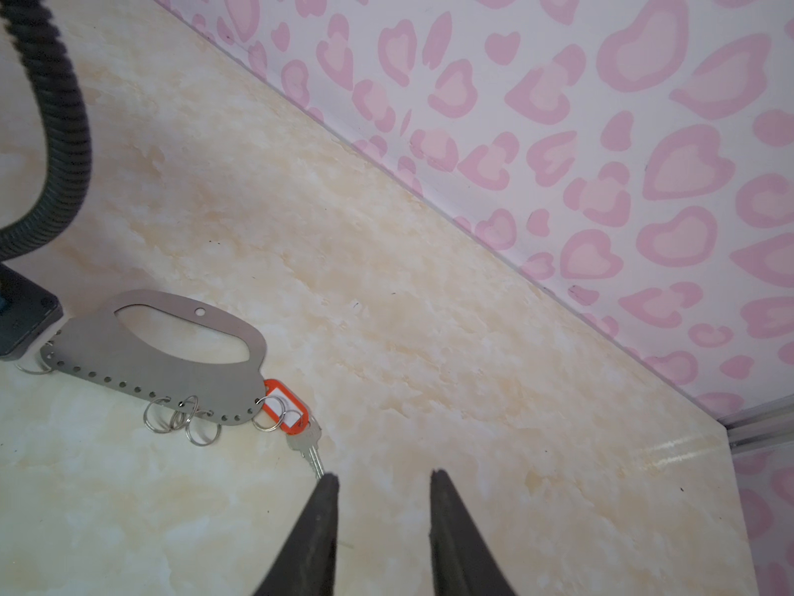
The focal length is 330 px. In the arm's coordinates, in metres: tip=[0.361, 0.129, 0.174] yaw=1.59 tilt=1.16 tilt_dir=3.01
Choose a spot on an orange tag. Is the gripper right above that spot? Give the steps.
Orange tag: at (292, 404)
Spot straight below the gripper: (299, 542)
Error right in the image ~ -0.017 m
Error up in the image ~ 0.084 m
Image right, in the arm's axes = (cos(yaw), sin(yaw)) = (cos(1.59), sin(1.59)) = (-0.019, 1.000)
Image up, in the arm's axes = (-sin(yaw), cos(yaw)) = (-1.000, -0.019)
Move = error right * image right + error up * image up = -0.017 * (-0.019, 1.000) + 0.084 * (-1.000, -0.019) = (-0.084, -0.019) m
Target = tip + move = (0.361, 0.129) + (-0.084, -0.019) = (0.277, 0.110) m
Length of the move = sqrt((-0.084)**2 + (-0.019)**2) = 0.086 m
Lined up (within 0.02 m)? 0.086 >= 0.02, so no
